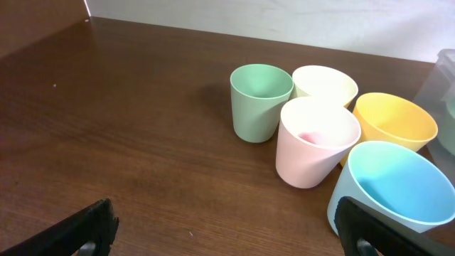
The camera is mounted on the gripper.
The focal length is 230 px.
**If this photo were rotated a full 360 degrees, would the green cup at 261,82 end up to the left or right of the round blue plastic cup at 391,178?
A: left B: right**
A

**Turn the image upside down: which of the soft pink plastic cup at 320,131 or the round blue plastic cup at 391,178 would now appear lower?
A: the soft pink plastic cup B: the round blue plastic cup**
A

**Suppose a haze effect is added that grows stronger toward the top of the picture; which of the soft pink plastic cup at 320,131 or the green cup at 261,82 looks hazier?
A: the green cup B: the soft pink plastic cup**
A

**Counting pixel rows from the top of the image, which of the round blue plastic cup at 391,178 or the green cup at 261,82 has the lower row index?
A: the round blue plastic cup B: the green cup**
B

